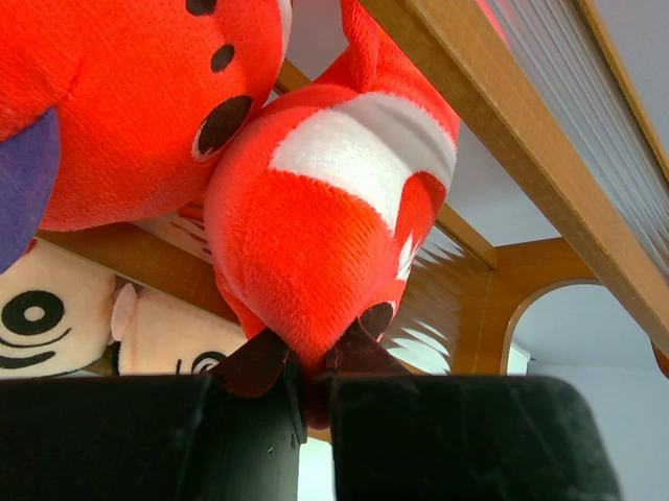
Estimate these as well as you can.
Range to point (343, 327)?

9.8 centimetres

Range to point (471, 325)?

33.0 centimetres

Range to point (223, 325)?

22.3 centimetres

